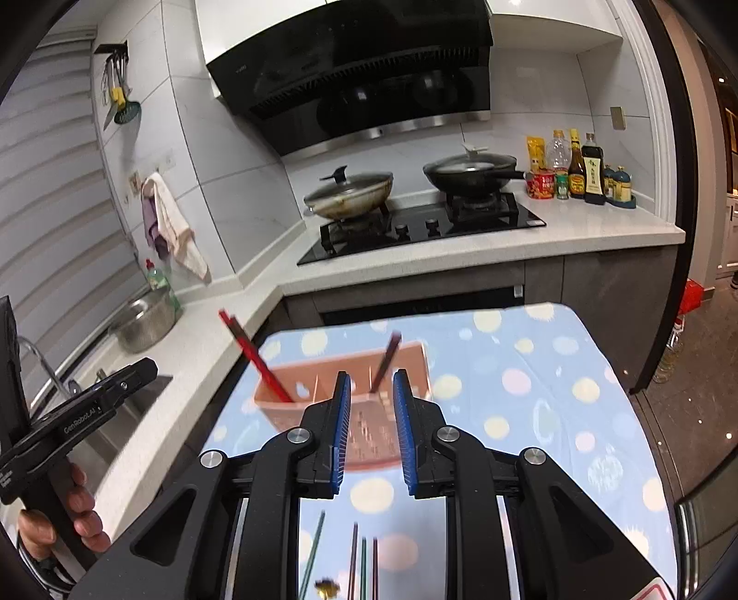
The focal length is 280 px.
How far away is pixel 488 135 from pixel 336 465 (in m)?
1.264

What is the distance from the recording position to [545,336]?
426mm

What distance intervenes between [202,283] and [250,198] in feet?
1.131

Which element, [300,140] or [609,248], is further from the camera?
[300,140]

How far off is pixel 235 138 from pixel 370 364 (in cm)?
97.3

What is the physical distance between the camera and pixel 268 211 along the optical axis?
1.011 meters

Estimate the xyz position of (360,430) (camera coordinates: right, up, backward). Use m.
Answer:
(-0.010, -0.126, -0.282)

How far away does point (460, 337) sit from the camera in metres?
0.488

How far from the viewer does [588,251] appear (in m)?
0.584

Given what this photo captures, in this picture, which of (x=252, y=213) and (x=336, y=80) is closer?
(x=336, y=80)

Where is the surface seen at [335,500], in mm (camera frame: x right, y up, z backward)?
(-44, -235, -296)

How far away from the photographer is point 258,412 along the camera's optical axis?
1.478ft

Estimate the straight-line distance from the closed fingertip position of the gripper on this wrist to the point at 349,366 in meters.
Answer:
0.189

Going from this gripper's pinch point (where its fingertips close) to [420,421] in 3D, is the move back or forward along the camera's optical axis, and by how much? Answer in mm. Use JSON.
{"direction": "back", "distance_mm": 42}

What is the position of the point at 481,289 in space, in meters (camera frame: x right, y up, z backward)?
(0.293, 0.054, -0.715)

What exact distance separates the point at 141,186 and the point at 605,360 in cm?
130.1

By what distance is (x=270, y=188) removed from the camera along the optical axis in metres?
1.035

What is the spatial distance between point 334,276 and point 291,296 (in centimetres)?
16.1

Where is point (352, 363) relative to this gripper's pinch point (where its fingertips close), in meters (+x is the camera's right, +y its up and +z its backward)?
(-0.022, -0.023, -0.183)

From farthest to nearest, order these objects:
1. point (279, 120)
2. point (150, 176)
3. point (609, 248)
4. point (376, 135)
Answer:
1. point (376, 135)
2. point (279, 120)
3. point (150, 176)
4. point (609, 248)

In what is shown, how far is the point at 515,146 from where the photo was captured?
0.946 m

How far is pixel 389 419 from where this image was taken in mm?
273

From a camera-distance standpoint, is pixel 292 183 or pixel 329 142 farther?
pixel 292 183

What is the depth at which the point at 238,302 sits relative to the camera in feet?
2.492

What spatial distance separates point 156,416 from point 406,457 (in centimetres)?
55.4

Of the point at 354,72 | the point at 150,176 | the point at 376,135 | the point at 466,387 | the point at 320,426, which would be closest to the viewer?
the point at 320,426

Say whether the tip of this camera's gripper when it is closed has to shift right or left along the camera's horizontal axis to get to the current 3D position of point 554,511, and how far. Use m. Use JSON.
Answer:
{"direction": "right", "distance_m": 0.042}
